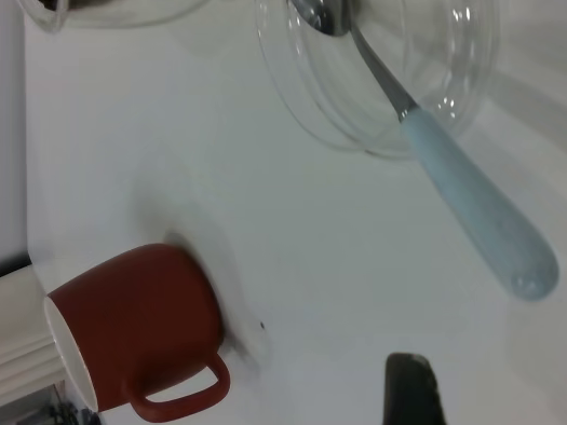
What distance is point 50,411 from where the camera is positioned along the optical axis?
2.199 m

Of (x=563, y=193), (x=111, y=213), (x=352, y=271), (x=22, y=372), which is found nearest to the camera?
(x=563, y=193)

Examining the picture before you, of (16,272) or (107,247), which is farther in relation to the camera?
(16,272)

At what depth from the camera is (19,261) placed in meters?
1.026

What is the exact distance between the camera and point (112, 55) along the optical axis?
424mm

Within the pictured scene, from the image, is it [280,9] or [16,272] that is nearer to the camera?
[280,9]

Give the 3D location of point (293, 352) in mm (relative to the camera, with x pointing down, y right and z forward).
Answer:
(76, 5, 356)

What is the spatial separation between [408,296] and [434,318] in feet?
0.046

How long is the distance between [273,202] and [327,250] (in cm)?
4.1

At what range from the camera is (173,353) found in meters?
0.397

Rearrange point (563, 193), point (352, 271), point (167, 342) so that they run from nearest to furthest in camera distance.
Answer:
point (563, 193) → point (352, 271) → point (167, 342)

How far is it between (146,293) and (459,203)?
0.932 ft

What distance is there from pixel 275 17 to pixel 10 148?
22.11 inches

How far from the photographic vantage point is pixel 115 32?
407 millimetres

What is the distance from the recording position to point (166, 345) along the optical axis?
0.395 meters

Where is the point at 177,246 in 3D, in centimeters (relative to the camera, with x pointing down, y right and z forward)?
(2.3, -7.2, 44.7)

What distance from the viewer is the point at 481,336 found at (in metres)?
0.228

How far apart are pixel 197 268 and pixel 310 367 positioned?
0.114 metres

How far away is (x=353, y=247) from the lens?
274 millimetres

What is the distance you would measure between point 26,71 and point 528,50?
21.38 inches

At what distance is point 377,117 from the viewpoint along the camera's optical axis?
233mm

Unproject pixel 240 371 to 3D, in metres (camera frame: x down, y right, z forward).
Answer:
(0.105, -0.028, 0.431)

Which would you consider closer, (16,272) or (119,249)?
(119,249)
